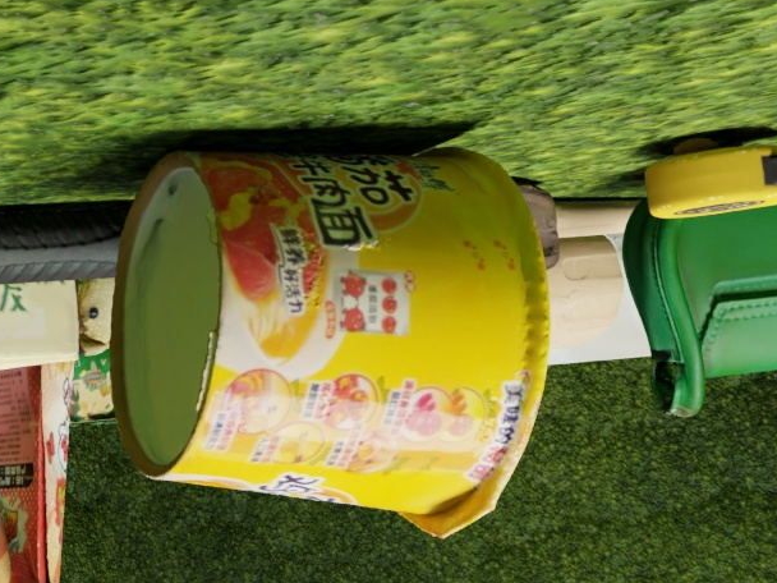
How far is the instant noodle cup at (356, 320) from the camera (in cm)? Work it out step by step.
Edge pixels: (112, 342), (549, 342)
Physical size ≈ 15.1 cm
Size in the image = 549 − 112 = 437 px
Focal length ≈ 1170 px
Distance = focal length × physical size ÷ size in the image = 1170 × 15.1 ÷ 437 = 40.4 cm
